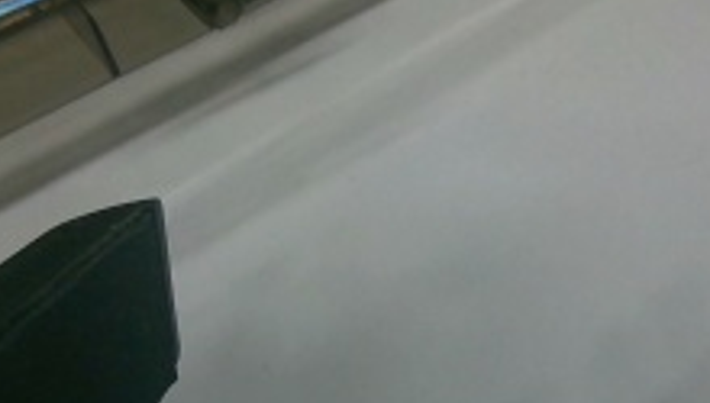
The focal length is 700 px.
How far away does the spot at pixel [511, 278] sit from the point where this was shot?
0.165 meters

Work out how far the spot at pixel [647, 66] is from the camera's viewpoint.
0.200 meters

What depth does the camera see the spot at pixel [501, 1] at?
0.217 meters

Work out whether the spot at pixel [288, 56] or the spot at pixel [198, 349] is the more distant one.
the spot at pixel [288, 56]

